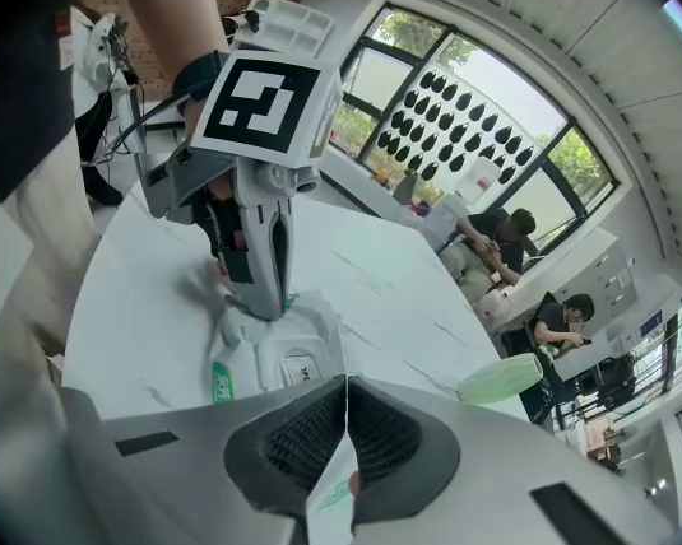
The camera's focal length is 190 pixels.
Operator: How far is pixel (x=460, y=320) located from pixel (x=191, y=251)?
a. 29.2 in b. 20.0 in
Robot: b
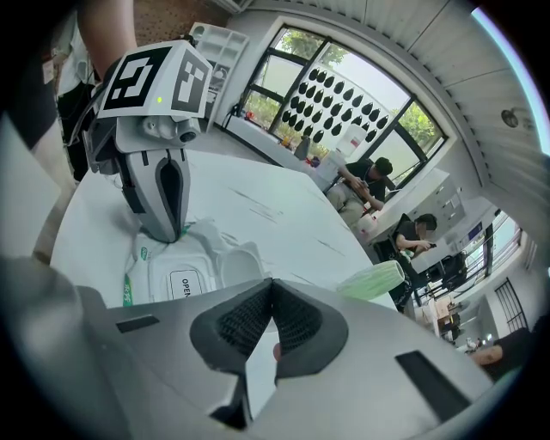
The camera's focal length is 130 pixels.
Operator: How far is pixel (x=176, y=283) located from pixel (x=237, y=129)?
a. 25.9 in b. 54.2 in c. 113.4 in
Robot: c
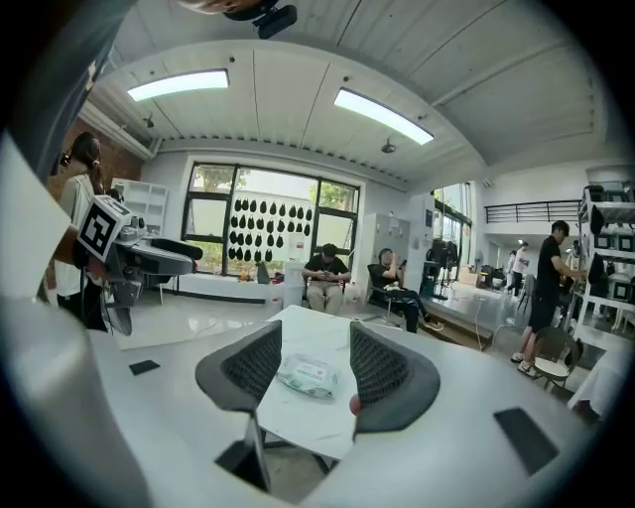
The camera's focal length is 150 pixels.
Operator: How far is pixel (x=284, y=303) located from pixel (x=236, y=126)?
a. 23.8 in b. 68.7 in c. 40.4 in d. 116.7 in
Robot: d
